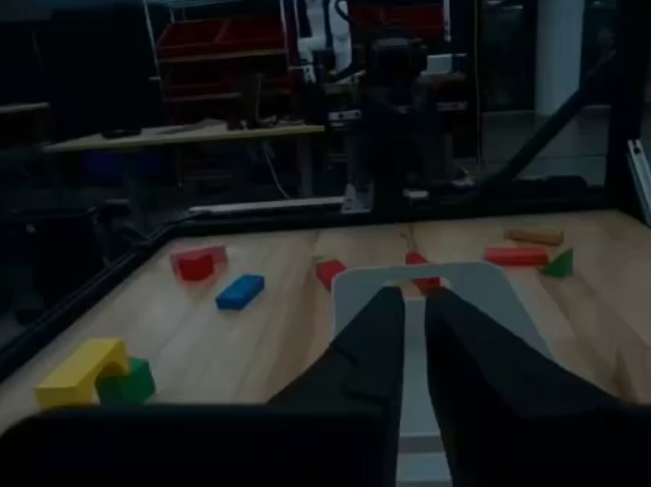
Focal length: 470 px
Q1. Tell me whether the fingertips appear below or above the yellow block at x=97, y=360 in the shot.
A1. above

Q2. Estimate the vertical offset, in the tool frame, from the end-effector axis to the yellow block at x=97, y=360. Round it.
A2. down: 15 cm

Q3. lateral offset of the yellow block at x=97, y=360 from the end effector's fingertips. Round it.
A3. left: 21 cm

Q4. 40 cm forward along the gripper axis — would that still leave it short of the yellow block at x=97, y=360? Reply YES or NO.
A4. NO

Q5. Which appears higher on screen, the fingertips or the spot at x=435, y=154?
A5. the spot at x=435, y=154

